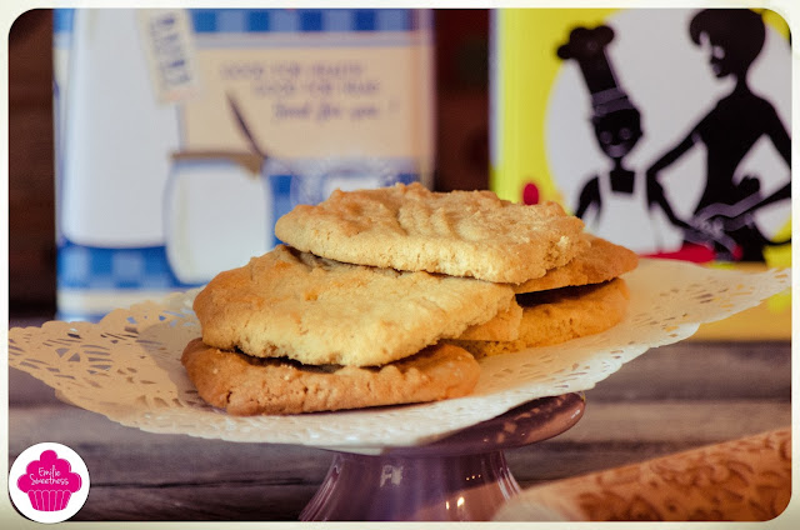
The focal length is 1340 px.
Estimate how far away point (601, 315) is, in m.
0.377
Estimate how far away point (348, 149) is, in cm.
39.4
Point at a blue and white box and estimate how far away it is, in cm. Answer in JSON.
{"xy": [223, 133], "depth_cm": 39.2}
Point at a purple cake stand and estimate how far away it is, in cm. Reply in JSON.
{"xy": [440, 471], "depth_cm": 37.7}
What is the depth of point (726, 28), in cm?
39.1
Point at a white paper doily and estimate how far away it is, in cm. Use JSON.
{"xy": [171, 403], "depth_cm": 34.1}
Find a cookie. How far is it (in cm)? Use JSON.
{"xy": [339, 310], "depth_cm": 34.4}
